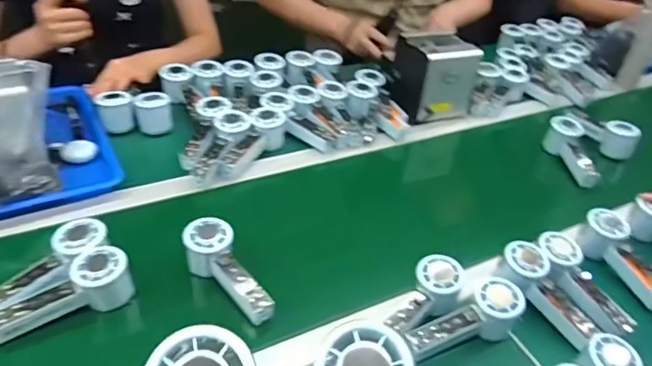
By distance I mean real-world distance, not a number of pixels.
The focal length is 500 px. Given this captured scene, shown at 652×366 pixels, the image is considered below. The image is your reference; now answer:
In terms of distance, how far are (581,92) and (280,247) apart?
0.778 metres

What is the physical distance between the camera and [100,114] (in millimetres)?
887

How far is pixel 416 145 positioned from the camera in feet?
3.518

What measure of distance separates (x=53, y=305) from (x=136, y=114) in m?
0.407

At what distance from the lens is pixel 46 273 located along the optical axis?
0.605 m

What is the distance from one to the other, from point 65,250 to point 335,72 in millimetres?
666

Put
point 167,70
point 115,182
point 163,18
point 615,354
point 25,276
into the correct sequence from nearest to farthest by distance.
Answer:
point 615,354, point 25,276, point 115,182, point 167,70, point 163,18

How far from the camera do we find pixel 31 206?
2.318 ft

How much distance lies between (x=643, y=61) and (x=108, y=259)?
1.289 meters

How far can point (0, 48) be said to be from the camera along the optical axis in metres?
0.959

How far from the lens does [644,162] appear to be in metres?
1.395

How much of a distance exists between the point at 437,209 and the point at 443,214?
0.024 m

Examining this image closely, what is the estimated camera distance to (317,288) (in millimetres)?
1029

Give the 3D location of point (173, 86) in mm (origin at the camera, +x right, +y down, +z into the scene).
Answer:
(-301, -191, 995)

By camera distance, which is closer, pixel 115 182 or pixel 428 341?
pixel 428 341

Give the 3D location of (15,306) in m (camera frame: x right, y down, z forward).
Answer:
(-0.347, 0.139, 0.571)

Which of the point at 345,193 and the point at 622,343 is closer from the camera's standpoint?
the point at 622,343

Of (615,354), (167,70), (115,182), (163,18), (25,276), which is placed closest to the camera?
(615,354)

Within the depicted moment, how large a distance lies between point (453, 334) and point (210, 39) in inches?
37.13

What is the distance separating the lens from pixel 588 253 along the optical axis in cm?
74.0

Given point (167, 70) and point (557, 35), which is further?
point (557, 35)

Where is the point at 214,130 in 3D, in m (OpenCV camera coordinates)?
(-0.188, -0.089, 0.851)

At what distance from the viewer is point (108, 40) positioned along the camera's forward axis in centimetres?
108.7
